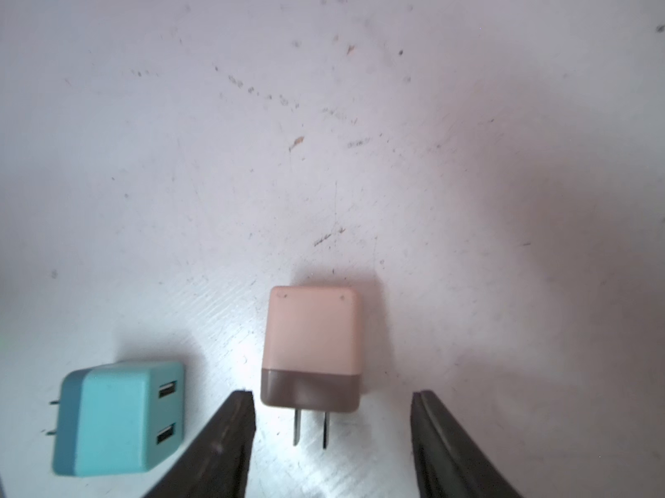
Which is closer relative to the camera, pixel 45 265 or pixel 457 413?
pixel 457 413

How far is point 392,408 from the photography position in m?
0.126

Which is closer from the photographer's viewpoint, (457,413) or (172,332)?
(457,413)

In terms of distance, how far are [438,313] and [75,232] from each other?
8.40 inches

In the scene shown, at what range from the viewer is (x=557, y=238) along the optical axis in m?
0.127

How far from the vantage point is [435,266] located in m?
0.134

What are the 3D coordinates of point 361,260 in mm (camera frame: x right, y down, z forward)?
(15, 5, 140)

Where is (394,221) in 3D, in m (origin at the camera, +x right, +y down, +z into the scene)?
(0.032, -0.013, 0.141)

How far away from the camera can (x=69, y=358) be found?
0.518ft

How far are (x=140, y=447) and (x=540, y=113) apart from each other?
0.235m

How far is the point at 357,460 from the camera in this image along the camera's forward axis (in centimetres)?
12.5

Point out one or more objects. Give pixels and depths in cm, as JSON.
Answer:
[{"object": "pink plug", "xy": [313, 336], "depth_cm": 11.3}]

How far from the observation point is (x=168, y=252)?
6.26 inches

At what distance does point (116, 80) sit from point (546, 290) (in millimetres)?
281

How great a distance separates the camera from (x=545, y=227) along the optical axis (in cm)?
12.9

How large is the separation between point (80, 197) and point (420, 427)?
22.1 cm

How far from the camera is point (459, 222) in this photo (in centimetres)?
13.5

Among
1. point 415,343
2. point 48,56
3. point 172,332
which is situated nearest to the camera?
point 415,343
